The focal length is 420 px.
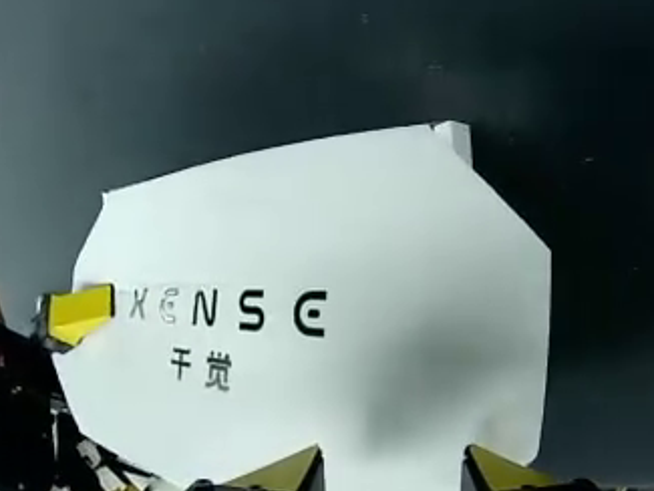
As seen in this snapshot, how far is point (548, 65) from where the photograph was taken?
13.8cm

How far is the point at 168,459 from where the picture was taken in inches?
6.88

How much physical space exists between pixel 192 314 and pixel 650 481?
242mm

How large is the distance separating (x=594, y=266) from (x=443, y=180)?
7.4cm

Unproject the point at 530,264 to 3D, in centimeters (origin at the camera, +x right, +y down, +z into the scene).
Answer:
(6.3, 0.5, 12.2)

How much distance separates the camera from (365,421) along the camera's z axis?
136 mm

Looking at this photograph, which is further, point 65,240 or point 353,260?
point 65,240

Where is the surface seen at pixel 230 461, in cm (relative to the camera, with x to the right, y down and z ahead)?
(-4.4, 8.9, 15.9)

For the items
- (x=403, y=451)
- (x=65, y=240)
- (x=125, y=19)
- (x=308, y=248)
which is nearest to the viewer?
(x=403, y=451)

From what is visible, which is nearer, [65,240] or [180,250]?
[180,250]

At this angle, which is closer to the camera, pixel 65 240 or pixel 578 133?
pixel 578 133

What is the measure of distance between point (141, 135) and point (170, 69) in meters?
0.049

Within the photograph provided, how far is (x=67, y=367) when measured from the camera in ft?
0.717

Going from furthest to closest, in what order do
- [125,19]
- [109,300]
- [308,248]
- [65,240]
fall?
1. [65,240]
2. [125,19]
3. [109,300]
4. [308,248]

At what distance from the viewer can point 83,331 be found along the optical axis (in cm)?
20.7

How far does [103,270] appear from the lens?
225mm

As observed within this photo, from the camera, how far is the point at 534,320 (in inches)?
4.71

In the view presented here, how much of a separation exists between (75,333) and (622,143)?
0.278 metres

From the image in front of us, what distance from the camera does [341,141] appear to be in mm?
155

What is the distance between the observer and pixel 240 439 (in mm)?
158

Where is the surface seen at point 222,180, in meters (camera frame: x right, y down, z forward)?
(-0.047, -0.029, 0.183)

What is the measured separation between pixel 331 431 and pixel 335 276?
0.055 meters
